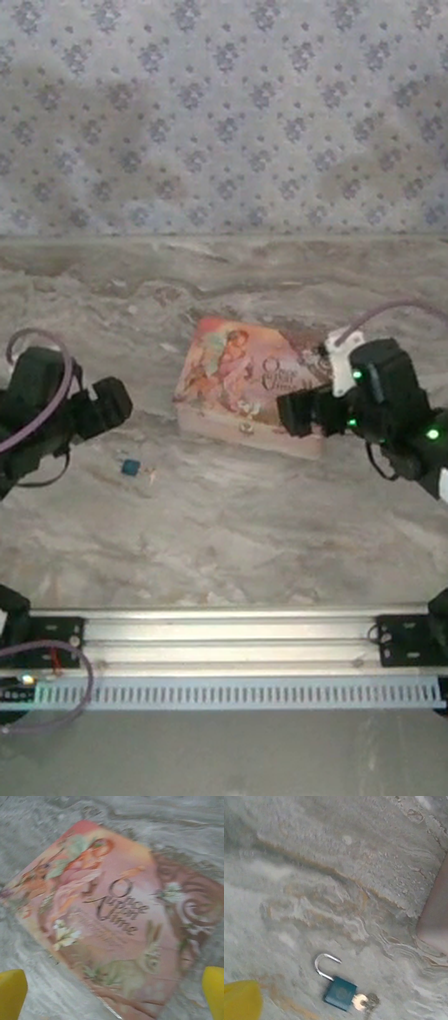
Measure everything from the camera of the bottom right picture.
**How much do I need to move up or down, in my own frame, to center the gripper on the key near (365, 1003), in centimeters? No need to be exact.**
Down 13 cm

**Estimate the straight-line distance from the gripper tips to the small blue-teal padlock near (340, 993). (in centimeters) No need to be exact.**
About 15 cm

**How far forward is the key near (365, 1003), measured from the fingertips along where the gripper points, in centimeters? No need to be exact.**
About 11 cm

